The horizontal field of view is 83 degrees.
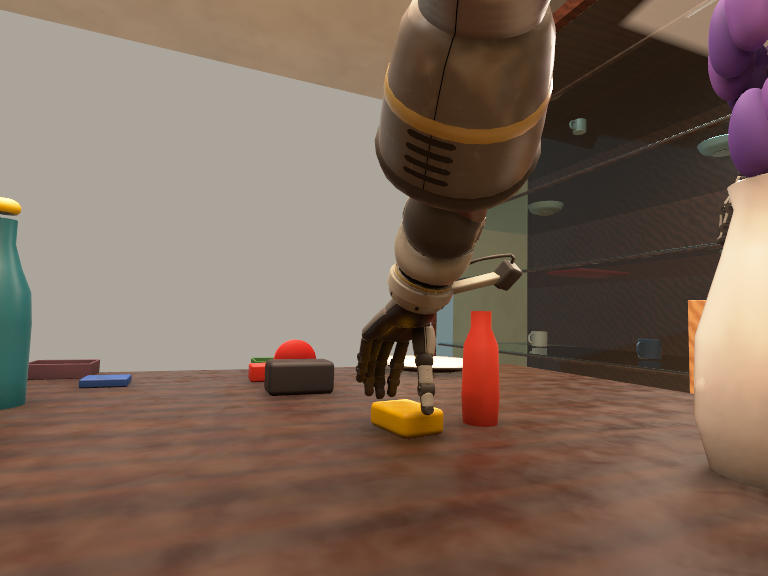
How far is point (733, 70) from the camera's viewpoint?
14.71 inches

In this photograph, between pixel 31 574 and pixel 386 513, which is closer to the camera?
pixel 31 574

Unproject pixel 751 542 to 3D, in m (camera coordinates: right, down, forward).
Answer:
(0.204, 0.141, 0.241)

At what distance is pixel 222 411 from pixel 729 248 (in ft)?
1.795

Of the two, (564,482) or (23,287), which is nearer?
(564,482)

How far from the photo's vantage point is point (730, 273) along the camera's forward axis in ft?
1.164

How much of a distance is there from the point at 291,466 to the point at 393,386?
0.194 m

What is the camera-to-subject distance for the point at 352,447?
39.8cm

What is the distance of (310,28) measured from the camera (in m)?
3.168

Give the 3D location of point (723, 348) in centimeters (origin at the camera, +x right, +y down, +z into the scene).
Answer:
(26.7, 4.8, 34.2)

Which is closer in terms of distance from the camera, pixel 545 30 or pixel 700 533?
pixel 545 30

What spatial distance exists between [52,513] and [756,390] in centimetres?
47.6

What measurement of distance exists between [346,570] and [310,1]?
3411mm

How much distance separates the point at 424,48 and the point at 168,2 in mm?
3574

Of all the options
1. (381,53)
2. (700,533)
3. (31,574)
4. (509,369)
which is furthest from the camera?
(381,53)

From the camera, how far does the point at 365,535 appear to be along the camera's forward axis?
23.8 cm

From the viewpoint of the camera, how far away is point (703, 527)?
10.14 inches

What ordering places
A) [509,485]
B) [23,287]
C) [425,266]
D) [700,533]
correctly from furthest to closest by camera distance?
[23,287]
[425,266]
[509,485]
[700,533]

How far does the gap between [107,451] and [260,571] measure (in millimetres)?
244

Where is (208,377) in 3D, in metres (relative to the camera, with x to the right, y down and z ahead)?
(-0.328, 0.167, 0.812)

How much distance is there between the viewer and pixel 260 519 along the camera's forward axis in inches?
9.98

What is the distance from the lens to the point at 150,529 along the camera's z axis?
0.783ft

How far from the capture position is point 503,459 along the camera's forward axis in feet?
1.229
